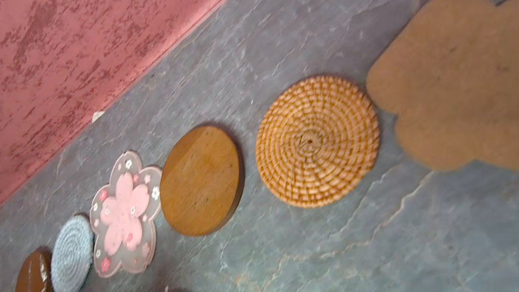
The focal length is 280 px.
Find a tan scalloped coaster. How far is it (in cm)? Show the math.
Pixel: (488, 77)
Opposite edges: (495, 164), (496, 6)
Apparent size = sqrt((496 - 495)^2 + (164 - 6)^2) = 158 px
Physical size ≈ 10.2 cm
Distance from the camera = focal length * physical size / apparent size = 280 * 10.2 / 158 = 18.1 cm
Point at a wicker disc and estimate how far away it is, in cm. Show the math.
Pixel: (317, 145)
Opposite edges: (278, 97), (355, 185)
Apparent size = sqrt((355 - 278)^2 + (185 - 97)^2) = 117 px
Physical size ≈ 10.4 cm
Distance from the camera = focal length * physical size / apparent size = 280 * 10.4 / 117 = 24.9 cm
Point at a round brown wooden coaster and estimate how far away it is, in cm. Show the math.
Pixel: (201, 175)
Opposite edges: (201, 126), (201, 235)
Apparent size = 235 - 126 = 109 px
Physical size ≈ 10.8 cm
Distance from the camera = focal length * physical size / apparent size = 280 * 10.8 / 109 = 27.7 cm
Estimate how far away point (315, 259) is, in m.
0.22
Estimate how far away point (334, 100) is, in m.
0.23
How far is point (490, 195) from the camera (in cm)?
17.0
